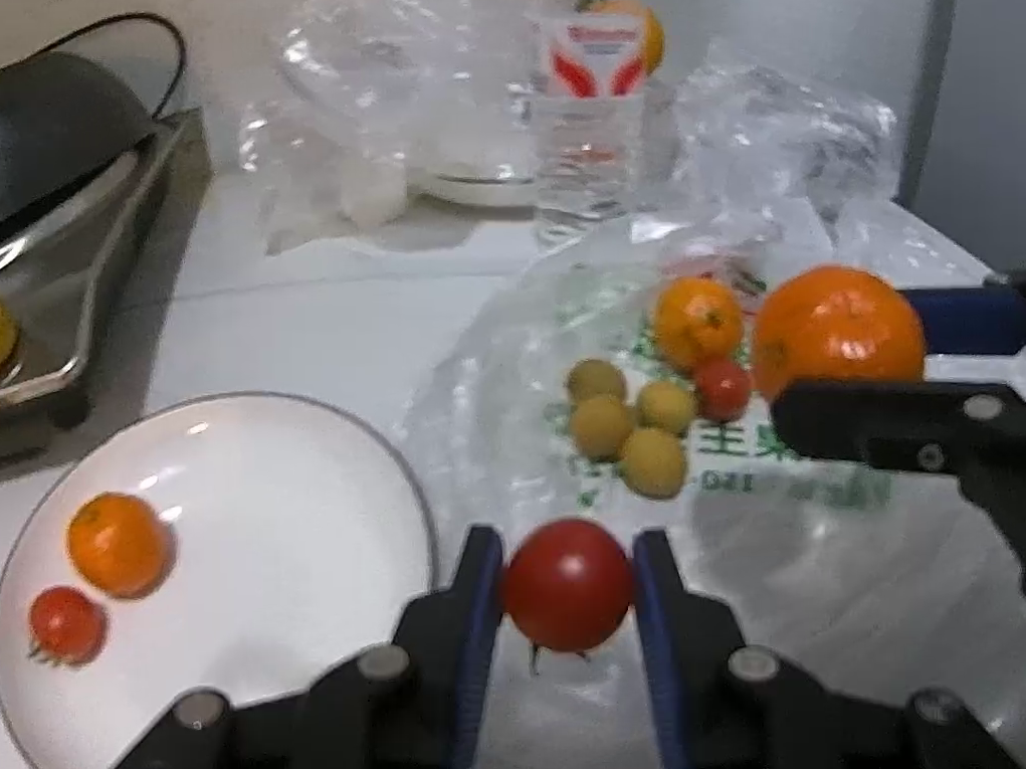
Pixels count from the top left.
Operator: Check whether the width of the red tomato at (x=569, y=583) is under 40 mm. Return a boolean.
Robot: True
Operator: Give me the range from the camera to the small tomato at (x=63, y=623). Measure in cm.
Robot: Looks like 14.9 cm.
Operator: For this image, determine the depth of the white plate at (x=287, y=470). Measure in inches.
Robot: About 8.9 in from the camera.
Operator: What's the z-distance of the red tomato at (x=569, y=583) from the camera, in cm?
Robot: That's 10.7 cm.
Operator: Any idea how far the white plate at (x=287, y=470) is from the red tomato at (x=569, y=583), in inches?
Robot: It's about 6.4 in.
